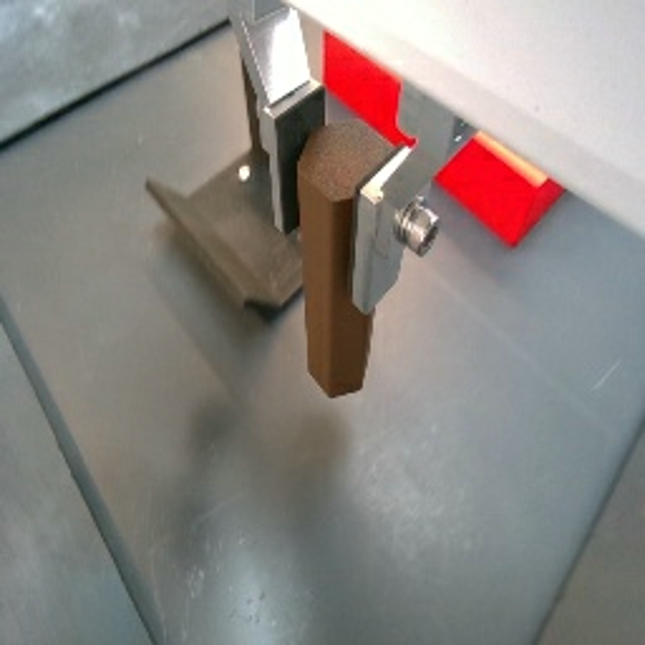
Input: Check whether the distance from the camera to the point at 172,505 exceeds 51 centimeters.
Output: Nope.
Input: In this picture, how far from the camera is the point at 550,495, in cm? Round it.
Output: 23 centimeters.
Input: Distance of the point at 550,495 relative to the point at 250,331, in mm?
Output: 203 millimeters.
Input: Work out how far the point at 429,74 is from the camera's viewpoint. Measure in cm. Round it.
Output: 8 centimeters.
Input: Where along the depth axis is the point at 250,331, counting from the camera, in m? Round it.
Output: 0.28 meters.
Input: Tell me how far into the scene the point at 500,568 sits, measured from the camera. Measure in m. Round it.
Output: 0.21 meters.
